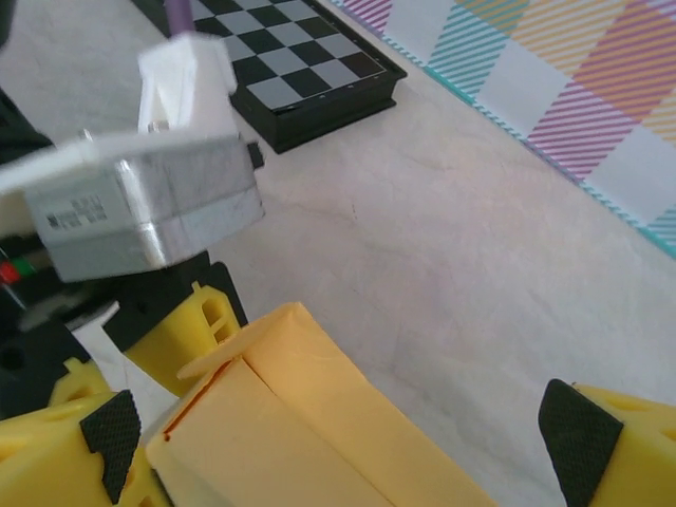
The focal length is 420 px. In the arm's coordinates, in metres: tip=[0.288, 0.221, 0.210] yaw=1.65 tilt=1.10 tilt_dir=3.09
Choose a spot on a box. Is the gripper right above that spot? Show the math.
Box: at (306, 423)
Where the gripper would land: (299, 457)
Offset right in the image: about 0.003 m
Offset up in the image: about 0.012 m
Image right, in the arm's axes = (cos(yaw), sin(yaw)) = (cos(1.65), sin(1.65)) = (-0.079, 0.997)
Image up, in the arm's axes = (-sin(yaw), cos(yaw)) = (-0.997, -0.079)
Move = offset right * image right + offset up * image up = 0.003 * (-0.079, 0.997) + 0.012 * (-0.997, -0.079) = (-0.012, 0.002) m
Goal = tip + move = (0.288, 0.221) + (-0.012, 0.002) = (0.276, 0.223) m
Length of the move = sqrt((-0.012)^2 + 0.002^2) = 0.012 m
Lined up (within 0.02 m)? 0.012 < 0.02, so yes
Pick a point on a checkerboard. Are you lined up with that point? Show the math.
Checkerboard: at (285, 62)
Where the gripper would land: (299, 457)
Offset right in the image: about -0.016 m
Offset up in the image: about 0.393 m
Image right, in the arm's axes = (cos(yaw), sin(yaw)) = (cos(1.65), sin(1.65)) = (-0.079, 0.997)
Image up, in the arm's axes = (-sin(yaw), cos(yaw)) = (-0.997, -0.079)
Move = offset right * image right + offset up * image up = -0.016 * (-0.079, 0.997) + 0.393 * (-0.997, -0.079) = (-0.391, -0.047) m
Goal = tip + move = (0.288, 0.221) + (-0.391, -0.047) = (-0.103, 0.174) m
Length of the move = sqrt((-0.391)^2 + (-0.047)^2) = 0.394 m
Lined up (within 0.02 m)? 0.394 >= 0.02, so no
